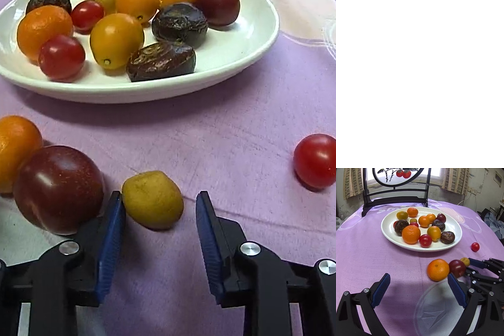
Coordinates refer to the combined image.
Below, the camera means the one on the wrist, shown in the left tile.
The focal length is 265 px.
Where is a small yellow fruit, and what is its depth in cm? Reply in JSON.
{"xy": [153, 199], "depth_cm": 10.7}
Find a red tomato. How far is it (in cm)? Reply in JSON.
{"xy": [319, 160], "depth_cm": 11.9}
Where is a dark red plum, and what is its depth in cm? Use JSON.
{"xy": [58, 188], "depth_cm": 9.4}
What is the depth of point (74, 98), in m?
0.141
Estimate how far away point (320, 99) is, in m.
0.171
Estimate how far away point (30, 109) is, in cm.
16.6
